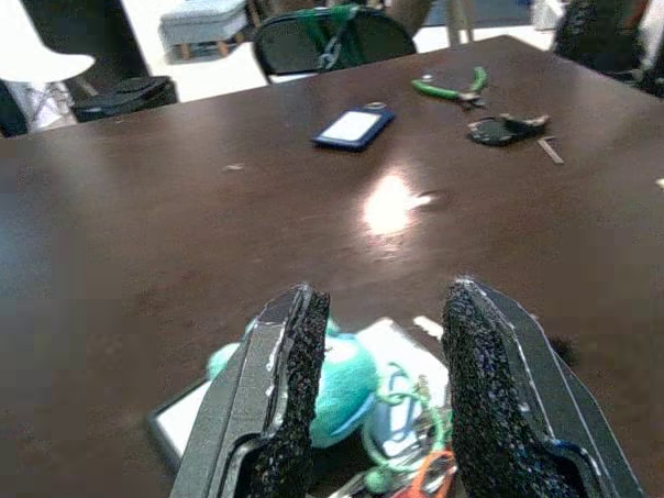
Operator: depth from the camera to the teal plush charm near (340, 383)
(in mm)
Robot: 214 millimeters.
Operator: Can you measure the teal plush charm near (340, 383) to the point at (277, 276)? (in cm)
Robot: 14.7 centimeters.
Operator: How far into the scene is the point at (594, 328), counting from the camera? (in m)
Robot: 0.259 meters.
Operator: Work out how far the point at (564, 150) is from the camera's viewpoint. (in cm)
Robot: 43.9 centimeters.
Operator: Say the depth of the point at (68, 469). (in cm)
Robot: 23.5 centimeters.
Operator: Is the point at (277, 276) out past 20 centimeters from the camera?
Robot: Yes.
